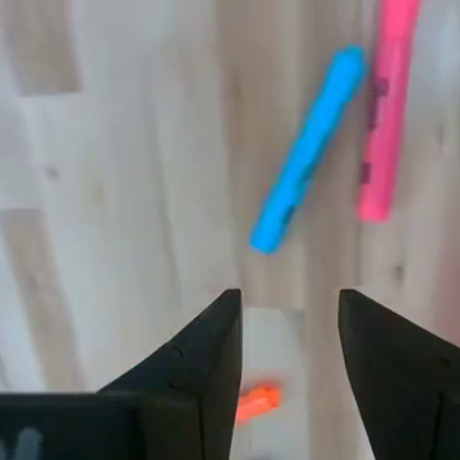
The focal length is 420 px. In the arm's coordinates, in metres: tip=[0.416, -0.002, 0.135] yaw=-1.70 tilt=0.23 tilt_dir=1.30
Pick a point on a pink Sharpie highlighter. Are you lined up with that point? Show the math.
Pink Sharpie highlighter: at (378, 187)
Spot straight below the gripper: (325, 186)
Offset right in the picture: about 0.029 m
Offset up in the picture: about 0.005 m
Picture right, in the arm's axes = (cos(yaw), sin(yaw)) = (cos(-1.70), sin(-1.70)) = (-0.129, -0.992)
Picture up, in the arm's axes = (-sin(yaw), cos(yaw)) = (0.992, -0.129)
Move = offset right * picture right + offset up * picture up = 0.029 * (-0.129, -0.992) + 0.005 * (0.992, -0.129) = (0.001, -0.029) m
Target = tip + move = (0.416, -0.002) + (0.001, -0.029) = (0.417, -0.031) m
Length of the move = sqrt(0.001^2 + (-0.029)^2) = 0.029 m
Lined up (within 0.02 m)? 0.029 >= 0.02, so no
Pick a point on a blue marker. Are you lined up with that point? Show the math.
Blue marker: at (346, 69)
Spot straight below the gripper: (325, 186)
Offset right in the picture: about 0.008 m
Offset up in the picture: about 0.064 m
Picture right, in the arm's axes = (cos(yaw), sin(yaw)) = (cos(-1.70), sin(-1.70)) = (-0.129, -0.992)
Picture up, in the arm's axes = (-sin(yaw), cos(yaw)) = (0.992, -0.129)
Move = offset right * picture right + offset up * picture up = 0.008 * (-0.129, -0.992) + 0.064 * (0.992, -0.129) = (0.062, -0.016) m
Target = tip + move = (0.416, -0.002) + (0.062, -0.016) = (0.478, -0.018) m
Length of the move = sqrt(0.062^2 + (-0.016)^2) = 0.064 m
Lined up (within 0.02 m)? 0.064 >= 0.02, so no
